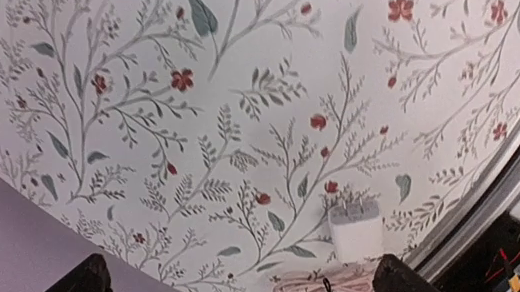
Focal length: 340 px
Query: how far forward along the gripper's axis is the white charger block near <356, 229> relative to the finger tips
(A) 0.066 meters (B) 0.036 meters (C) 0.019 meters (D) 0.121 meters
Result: D
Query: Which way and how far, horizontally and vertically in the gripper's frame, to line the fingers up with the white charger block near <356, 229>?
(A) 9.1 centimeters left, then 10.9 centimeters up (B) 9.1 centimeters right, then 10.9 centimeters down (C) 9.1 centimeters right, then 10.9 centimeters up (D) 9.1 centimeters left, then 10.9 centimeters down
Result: B
